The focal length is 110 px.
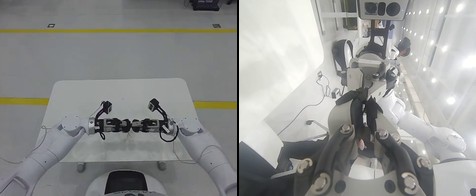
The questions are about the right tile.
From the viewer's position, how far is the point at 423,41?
227.65 inches

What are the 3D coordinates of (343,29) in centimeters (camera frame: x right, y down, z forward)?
(-29.7, -152.9, 276.3)

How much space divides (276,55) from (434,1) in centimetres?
734.0

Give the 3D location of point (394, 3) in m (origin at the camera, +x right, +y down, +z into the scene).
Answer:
(0.048, -0.118, 0.149)

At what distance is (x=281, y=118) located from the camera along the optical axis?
3.893 feet

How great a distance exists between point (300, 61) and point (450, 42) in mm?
5762

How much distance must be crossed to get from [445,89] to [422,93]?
126.9 centimetres

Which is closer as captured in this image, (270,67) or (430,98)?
(270,67)

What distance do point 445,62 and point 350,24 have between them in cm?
414.0

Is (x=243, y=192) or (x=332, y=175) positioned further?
(x=243, y=192)

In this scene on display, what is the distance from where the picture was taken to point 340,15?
6.304 ft

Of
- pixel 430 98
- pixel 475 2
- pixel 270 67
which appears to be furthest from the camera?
pixel 430 98

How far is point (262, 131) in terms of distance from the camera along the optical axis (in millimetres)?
654

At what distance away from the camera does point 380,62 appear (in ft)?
0.65

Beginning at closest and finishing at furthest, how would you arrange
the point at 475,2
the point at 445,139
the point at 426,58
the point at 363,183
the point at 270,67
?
the point at 363,183, the point at 270,67, the point at 445,139, the point at 475,2, the point at 426,58

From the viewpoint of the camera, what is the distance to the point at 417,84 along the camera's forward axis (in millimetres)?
6033

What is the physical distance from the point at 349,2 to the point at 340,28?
1.885 ft

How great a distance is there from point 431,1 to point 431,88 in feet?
13.34

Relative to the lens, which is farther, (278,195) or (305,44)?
(278,195)

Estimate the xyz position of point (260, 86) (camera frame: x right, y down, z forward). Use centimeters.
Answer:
(-21.6, -2.5, 28.9)

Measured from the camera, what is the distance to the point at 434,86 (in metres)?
4.95

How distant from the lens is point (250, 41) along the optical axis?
0.27 meters

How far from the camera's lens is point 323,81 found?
196.6 cm
